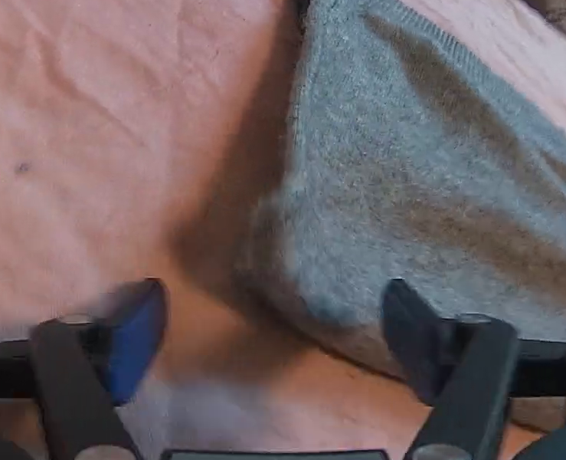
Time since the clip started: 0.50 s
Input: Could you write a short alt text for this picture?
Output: A robot gripper's two dark fingers hover near a grey knitted item lying on a pinkish cloth surface.
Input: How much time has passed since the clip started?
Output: 0.50 s have passed since the clip started.
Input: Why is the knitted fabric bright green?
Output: It isn't green; the knitted fabric is grey.
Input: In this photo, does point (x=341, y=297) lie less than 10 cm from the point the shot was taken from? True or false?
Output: False
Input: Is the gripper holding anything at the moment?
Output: No, its fingers are open with nothing gripped between them.
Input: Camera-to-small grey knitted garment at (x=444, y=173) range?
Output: 23.5 cm
